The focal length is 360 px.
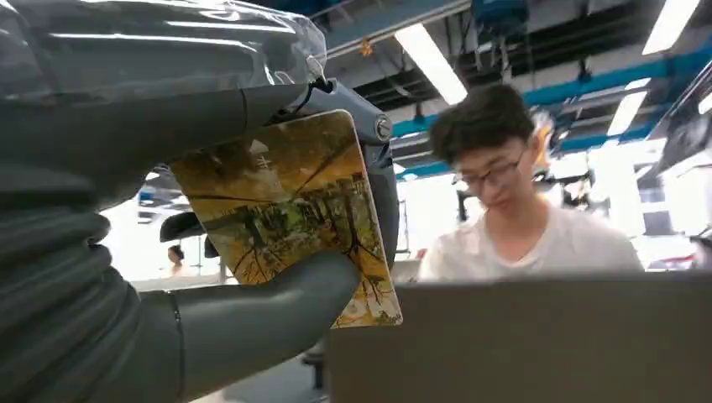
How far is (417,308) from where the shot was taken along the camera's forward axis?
0.249m
